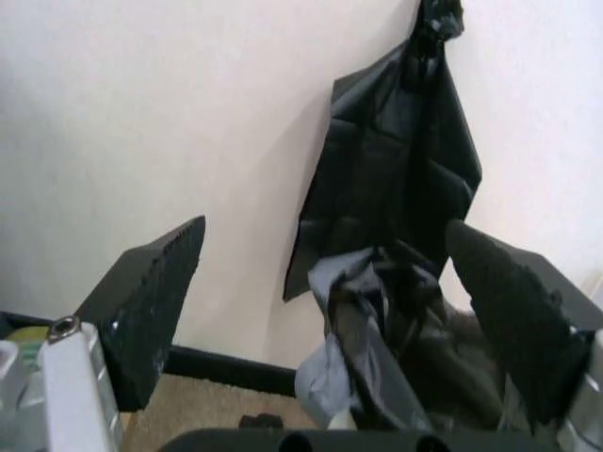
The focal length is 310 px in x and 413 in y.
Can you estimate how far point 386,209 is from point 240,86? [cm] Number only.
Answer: 29.5
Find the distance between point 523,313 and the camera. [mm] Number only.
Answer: 85
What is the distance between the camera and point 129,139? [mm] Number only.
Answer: 452
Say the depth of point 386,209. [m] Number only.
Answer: 0.549
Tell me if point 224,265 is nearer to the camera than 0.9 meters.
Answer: Yep
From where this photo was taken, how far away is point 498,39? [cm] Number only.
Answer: 50.7
